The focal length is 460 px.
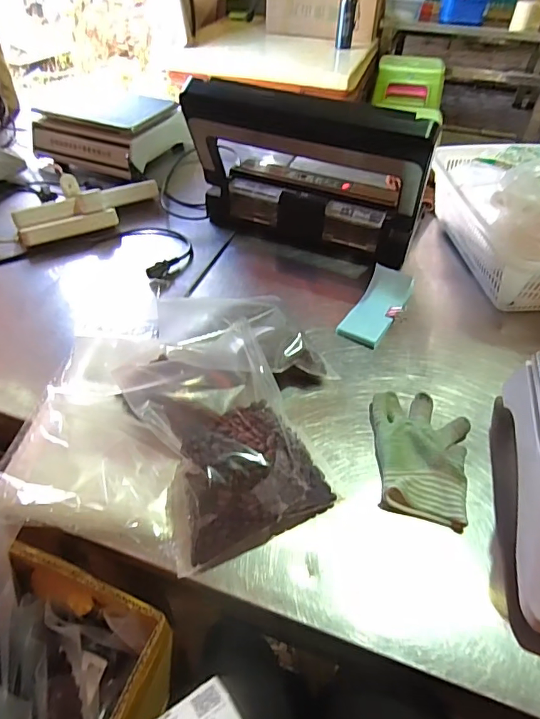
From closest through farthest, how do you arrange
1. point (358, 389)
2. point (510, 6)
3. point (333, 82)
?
point (358, 389), point (333, 82), point (510, 6)

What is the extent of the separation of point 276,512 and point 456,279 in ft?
1.894

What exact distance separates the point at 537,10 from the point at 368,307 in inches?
78.78

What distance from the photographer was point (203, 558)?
0.448 meters

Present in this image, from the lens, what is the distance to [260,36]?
2241 mm

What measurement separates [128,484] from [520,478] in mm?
413

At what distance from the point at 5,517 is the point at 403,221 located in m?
0.682

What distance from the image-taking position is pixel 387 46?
216.1cm

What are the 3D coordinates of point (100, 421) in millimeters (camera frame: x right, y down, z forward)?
(-195, 71, 529)

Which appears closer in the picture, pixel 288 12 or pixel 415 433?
pixel 415 433

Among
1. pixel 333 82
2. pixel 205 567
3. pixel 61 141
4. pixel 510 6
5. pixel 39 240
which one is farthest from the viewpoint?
pixel 510 6

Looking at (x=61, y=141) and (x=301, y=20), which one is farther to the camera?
(x=301, y=20)

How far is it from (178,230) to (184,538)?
1.926ft

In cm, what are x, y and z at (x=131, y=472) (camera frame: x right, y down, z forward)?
(-14.9, 12.2, 49.8)

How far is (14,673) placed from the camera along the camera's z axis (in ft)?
1.599

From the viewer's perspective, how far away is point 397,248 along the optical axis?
78.1 centimetres

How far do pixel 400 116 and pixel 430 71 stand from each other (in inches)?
69.04

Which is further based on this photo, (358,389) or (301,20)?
(301,20)

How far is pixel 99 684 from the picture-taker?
49.5 centimetres

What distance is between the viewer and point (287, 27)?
85.66 inches

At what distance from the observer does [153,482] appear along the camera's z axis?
49.8 cm

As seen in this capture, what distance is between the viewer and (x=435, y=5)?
208.7 cm

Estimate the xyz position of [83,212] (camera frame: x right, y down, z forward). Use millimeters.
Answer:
(-342, -269, 842)
